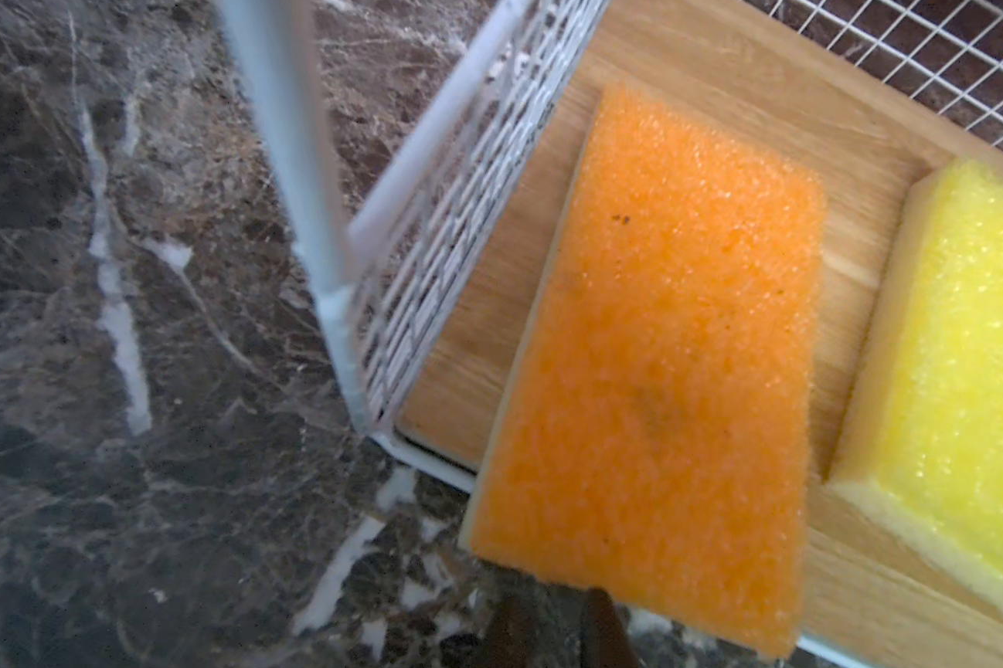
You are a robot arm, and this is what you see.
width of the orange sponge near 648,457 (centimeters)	6.8
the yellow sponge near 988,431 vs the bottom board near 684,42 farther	bottom board
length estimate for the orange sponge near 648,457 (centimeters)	11.6
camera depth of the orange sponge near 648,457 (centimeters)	10.9
